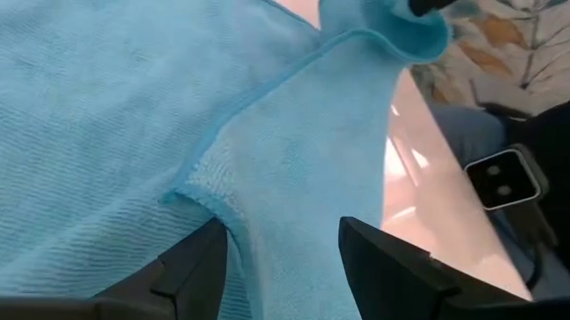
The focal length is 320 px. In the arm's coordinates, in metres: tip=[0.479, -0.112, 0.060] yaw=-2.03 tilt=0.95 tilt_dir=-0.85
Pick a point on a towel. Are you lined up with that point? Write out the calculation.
Towel: at (141, 117)
Where the gripper would land if lowered straight down: (236, 264)
Offset right in the picture ≈ -0.051 m
Offset up in the picture ≈ 0.072 m
Picture right, in the arm's axes = (cos(yaw), sin(yaw)) = (cos(-2.03), sin(-2.03)) = (-0.443, -0.896)
Picture up, in the arm's axes = (-sin(yaw), cos(yaw)) = (0.896, -0.443)
Move = offset right × picture right + offset up × picture up = -0.051 × (-0.443, -0.896) + 0.072 × (0.896, -0.443) = (0.087, 0.014) m
Target = tip + move = (0.479, -0.112) + (0.087, 0.014) = (0.566, -0.098) m
Length of the move = √(0.087² + 0.014²) = 0.088 m
Lined up (within 0.02 m)? 0.088 ≥ 0.02, so no
